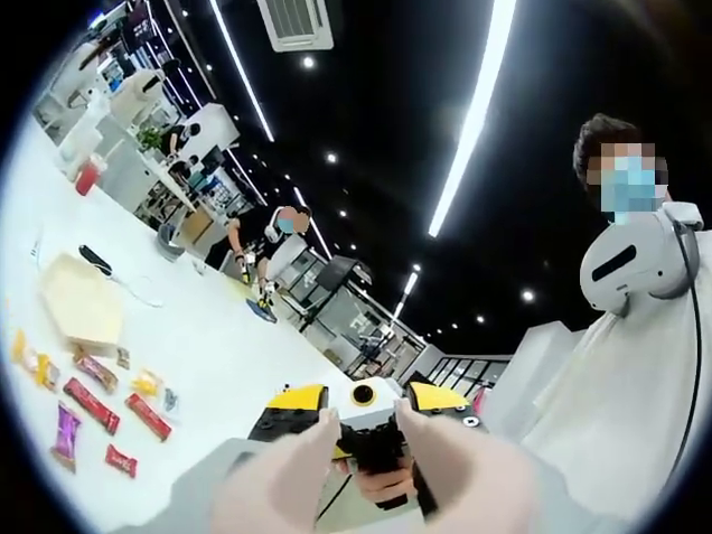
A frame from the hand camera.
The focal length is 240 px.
- Which one is more in the foreground, pixel (307,134) or pixel (390,476)?
- Pixel (390,476)
- Range to pixel (526,369)? Answer in metres.
- 1.96 m
- At what distance from the camera does pixel (296,405) appear? Answer in metres.
- 0.08 m
- nearer the camera? pixel (299,221) or pixel (213,443)
- Pixel (213,443)
